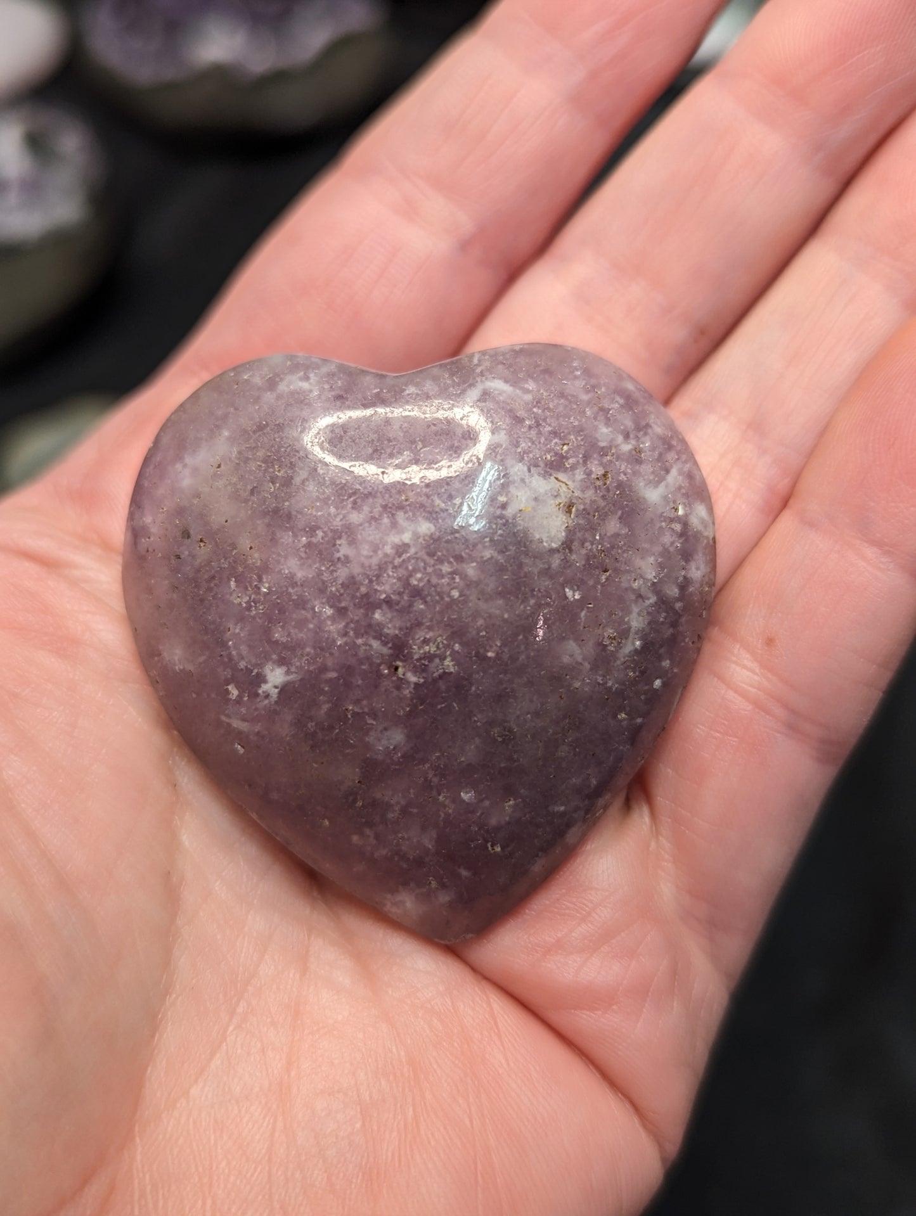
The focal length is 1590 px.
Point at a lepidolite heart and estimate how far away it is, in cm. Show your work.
Pixel: (421, 608)
Edges: (129, 540), (689, 672)
Size in pixels = √((689 - 129)² + (672 - 540)²) = 575 px
True size ≈ 5.5 cm
Depth = focal length · true size / size in pixels = 1590 · 5.5 / 575 = 15.2 cm
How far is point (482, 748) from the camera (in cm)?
15.1
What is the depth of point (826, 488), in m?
0.161
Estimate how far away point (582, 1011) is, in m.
0.157
